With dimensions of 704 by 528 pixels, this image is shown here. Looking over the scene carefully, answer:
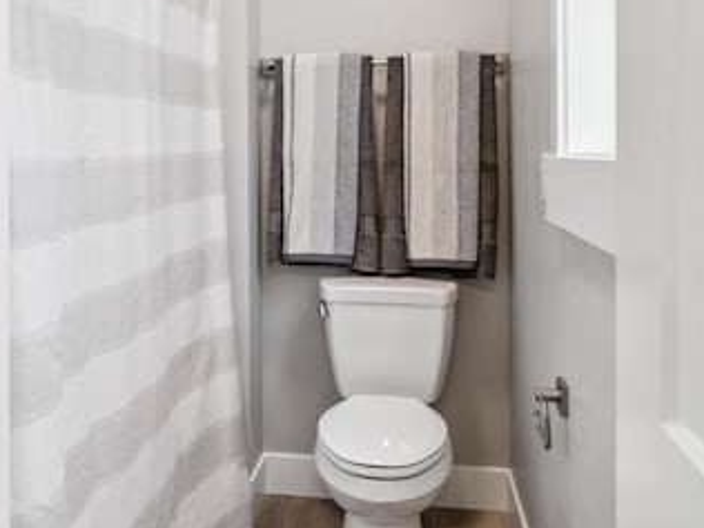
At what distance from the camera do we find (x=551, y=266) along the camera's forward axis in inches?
62.6

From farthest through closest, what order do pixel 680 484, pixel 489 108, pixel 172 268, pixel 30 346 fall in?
1. pixel 489 108
2. pixel 172 268
3. pixel 30 346
4. pixel 680 484

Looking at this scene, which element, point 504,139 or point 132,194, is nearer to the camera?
point 132,194

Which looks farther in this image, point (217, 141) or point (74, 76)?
point (217, 141)

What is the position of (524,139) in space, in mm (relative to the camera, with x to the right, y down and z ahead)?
(475, -355, 1937)

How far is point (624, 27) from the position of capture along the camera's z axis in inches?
24.1

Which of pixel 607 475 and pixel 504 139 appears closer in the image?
pixel 607 475

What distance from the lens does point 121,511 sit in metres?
1.42

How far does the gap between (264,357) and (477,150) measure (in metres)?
1.02

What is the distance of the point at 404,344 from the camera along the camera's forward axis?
2.14m

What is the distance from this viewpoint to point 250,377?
2.26 metres

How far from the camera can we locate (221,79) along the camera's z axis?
2097 millimetres

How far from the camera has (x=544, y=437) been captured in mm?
1571

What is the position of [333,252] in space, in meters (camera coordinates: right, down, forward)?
(-0.07, -0.04, 2.24)

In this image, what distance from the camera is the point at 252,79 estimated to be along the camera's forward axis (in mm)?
2179

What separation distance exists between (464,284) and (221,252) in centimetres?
84

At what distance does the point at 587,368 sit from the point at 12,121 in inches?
42.1

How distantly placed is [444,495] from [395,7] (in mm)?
1641

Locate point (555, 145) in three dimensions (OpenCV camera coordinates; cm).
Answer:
(43, -26, 151)

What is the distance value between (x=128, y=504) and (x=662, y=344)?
123 cm

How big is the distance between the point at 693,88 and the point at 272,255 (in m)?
1.89

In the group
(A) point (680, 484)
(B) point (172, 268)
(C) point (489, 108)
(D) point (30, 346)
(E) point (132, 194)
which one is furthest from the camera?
(C) point (489, 108)

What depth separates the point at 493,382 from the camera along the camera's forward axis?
2.39 metres
